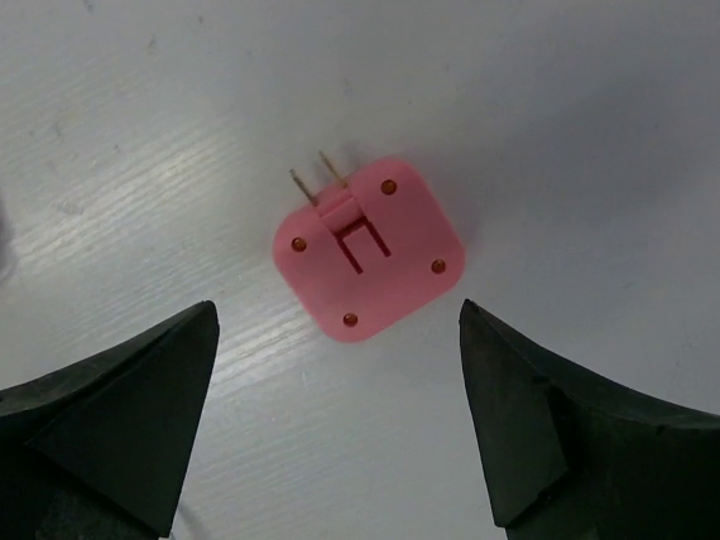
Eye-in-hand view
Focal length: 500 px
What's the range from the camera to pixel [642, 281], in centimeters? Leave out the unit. 20.8
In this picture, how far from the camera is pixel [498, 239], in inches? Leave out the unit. 8.0
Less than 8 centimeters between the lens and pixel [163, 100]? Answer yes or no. No.
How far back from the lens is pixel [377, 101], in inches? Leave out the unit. 7.4
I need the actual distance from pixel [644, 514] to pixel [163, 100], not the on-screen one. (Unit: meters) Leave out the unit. 0.192
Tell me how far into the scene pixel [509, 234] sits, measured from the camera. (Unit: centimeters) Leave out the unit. 20.2
